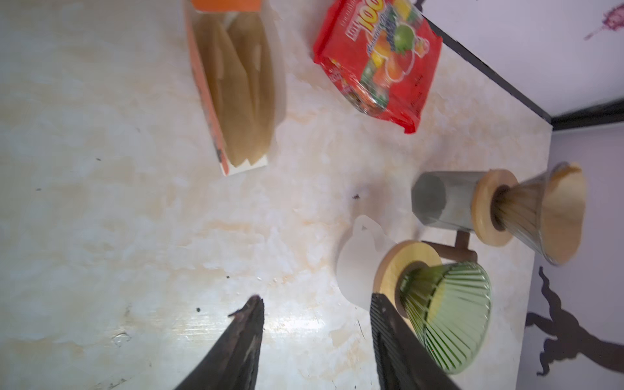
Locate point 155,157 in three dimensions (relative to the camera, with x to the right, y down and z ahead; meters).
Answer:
(-0.165, -0.027, 0.224)

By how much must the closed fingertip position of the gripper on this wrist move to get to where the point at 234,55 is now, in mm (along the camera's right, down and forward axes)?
(-60, -142, 69)

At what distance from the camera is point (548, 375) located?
54.6 cm

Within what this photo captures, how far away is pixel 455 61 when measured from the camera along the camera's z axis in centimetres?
40.9

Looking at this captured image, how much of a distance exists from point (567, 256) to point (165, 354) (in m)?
0.451

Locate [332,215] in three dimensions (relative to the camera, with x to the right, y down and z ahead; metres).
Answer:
(0.024, 0.040, 0.311)

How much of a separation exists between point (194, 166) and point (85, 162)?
89 mm

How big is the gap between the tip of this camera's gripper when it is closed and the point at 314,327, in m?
0.250

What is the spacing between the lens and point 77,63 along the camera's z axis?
7.76 inches

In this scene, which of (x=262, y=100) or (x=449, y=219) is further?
(x=449, y=219)

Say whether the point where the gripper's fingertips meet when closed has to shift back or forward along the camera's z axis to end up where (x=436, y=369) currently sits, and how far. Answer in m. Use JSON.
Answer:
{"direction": "back", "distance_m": 0.036}

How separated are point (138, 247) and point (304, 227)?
0.180 meters

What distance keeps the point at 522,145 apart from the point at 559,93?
0.521 ft

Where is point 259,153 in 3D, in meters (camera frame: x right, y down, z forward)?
(-0.062, -0.033, 0.243)

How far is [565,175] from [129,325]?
47.7 cm

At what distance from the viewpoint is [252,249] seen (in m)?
0.267

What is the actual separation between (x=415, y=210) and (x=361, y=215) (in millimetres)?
106

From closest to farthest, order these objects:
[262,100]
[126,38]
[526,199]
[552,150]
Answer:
[262,100] → [126,38] → [526,199] → [552,150]

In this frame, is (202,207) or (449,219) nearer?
(202,207)

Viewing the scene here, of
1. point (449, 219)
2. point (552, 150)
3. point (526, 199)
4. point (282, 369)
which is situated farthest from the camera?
point (552, 150)

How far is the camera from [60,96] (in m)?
0.194

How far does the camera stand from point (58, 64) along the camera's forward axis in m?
0.192

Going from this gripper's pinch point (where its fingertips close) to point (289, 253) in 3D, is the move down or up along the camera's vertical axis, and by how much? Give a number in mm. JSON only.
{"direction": "down", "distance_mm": 32}

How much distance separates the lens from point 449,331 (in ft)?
0.744

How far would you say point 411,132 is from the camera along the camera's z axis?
1.093ft

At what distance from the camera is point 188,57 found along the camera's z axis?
232 millimetres

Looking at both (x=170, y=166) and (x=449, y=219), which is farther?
(x=449, y=219)
